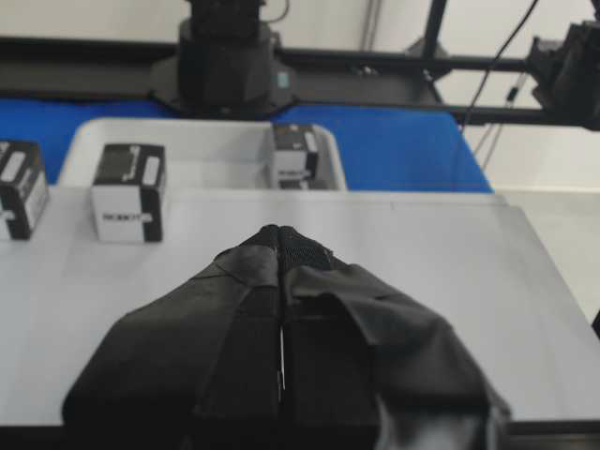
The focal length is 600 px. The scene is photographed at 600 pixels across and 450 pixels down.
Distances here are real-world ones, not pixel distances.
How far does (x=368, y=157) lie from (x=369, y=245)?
0.759 feet

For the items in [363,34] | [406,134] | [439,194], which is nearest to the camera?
[439,194]

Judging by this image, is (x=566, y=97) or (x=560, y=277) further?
(x=566, y=97)

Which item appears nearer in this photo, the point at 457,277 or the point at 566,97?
the point at 457,277

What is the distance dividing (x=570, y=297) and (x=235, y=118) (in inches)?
16.85

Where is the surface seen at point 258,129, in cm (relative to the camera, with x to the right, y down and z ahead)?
(-3.4, -10.1, 66.3)

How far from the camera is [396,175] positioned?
668 millimetres

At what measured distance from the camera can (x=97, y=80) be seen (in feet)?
2.581

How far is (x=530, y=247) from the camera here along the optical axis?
0.492 m

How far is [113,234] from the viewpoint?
0.460 metres

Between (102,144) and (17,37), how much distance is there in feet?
1.116

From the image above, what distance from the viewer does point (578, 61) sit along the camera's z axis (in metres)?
0.758

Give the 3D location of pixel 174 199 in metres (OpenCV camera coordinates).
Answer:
(-0.097, -0.018, 0.508)

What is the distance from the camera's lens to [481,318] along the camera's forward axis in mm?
431

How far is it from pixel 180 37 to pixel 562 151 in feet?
5.359

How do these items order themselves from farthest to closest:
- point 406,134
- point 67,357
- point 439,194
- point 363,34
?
point 363,34 > point 406,134 > point 439,194 > point 67,357

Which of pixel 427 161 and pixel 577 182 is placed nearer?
pixel 427 161

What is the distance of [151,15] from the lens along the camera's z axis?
5.027 feet

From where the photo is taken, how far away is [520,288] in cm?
45.6

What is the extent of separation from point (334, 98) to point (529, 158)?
4.587 feet

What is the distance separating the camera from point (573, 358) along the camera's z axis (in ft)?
1.339

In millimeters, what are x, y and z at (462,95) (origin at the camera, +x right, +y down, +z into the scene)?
(514, -371, 1765)

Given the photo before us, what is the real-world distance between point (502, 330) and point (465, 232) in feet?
0.338
